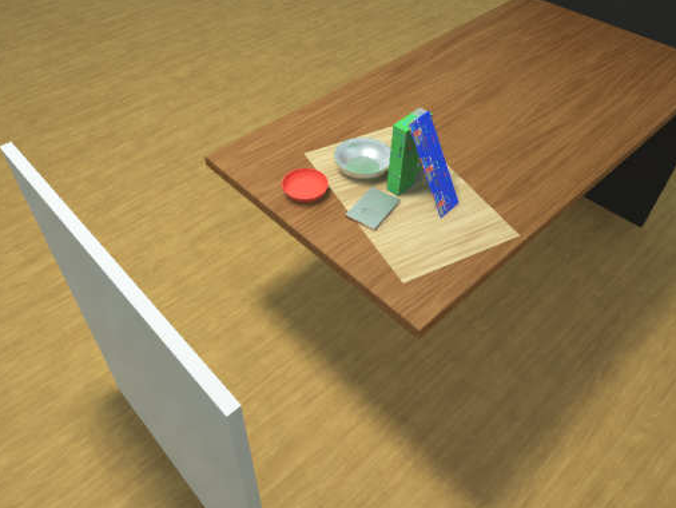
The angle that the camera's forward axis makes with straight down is 42 deg.
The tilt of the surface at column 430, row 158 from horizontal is 59 deg.
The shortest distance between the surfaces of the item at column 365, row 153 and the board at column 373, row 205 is 2.0 cm.
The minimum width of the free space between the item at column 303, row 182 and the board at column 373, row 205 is 6.5 cm.
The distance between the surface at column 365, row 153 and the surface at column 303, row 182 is 17.0 cm.
